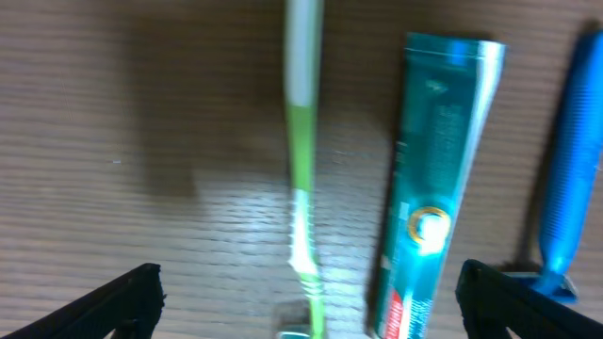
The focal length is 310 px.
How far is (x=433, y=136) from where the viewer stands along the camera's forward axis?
0.111 m

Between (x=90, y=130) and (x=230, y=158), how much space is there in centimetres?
5.4

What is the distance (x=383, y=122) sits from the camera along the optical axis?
12.1 centimetres

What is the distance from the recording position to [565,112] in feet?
0.387

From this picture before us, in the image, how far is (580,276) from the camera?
14.9cm

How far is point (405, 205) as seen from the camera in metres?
0.118

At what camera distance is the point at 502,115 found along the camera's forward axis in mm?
122

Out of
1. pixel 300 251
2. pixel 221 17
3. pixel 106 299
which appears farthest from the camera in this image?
pixel 300 251

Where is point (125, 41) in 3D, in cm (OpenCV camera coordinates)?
(-6.3, -4.5, 10.7)

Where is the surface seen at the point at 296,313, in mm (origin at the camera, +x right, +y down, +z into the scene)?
(-3, 69, 147)

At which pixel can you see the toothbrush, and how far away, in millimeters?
(301, 188), 120 millimeters

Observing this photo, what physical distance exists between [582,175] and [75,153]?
0.198 meters

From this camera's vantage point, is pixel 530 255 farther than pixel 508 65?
Yes

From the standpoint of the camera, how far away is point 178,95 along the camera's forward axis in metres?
0.114

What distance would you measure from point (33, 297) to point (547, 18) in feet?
0.795

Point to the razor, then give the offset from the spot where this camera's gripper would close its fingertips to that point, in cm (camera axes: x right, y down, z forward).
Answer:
(570, 169), offset (10.6, -3.4, 2.3)

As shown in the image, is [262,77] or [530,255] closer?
[262,77]

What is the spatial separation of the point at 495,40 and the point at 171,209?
5.63 inches

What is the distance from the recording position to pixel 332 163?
125mm
